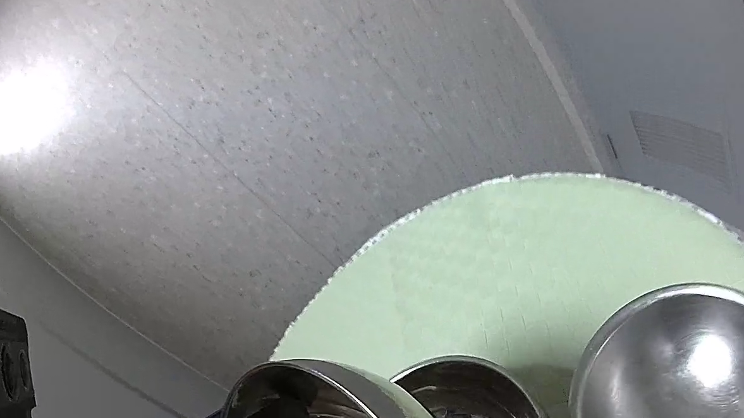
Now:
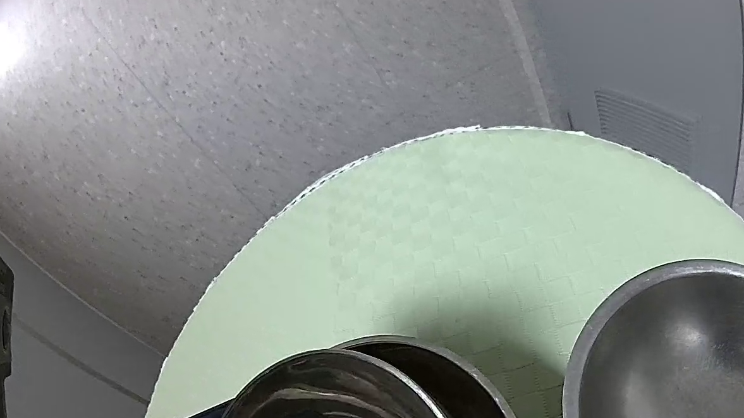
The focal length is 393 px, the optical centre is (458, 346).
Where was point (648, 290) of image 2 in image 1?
[639, 312]
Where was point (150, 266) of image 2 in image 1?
[219, 311]
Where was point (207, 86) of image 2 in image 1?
[260, 140]
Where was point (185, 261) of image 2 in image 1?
[254, 305]
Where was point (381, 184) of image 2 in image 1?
[433, 235]
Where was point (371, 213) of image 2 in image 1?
[426, 261]
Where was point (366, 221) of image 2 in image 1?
[423, 269]
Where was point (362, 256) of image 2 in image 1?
[421, 300]
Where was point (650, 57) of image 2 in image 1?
[675, 73]
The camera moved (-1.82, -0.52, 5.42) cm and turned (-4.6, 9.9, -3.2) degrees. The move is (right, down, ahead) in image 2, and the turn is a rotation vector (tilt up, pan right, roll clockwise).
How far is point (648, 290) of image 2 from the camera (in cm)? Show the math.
Same point in image 1: (639, 312)
Lens distortion: too large to triangulate
Estimated depth ≈ 15.1 cm
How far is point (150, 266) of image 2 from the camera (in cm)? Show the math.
Same point in image 1: (219, 311)
Lens distortion: too large to triangulate
Estimated depth ≈ 114.3 cm
